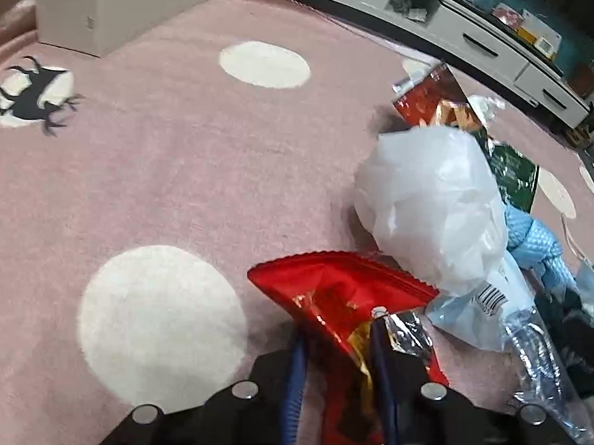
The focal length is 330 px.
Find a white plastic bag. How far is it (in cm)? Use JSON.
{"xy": [429, 201], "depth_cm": 12.1}
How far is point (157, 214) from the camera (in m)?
0.137
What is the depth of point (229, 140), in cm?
17.5
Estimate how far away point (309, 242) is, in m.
0.160
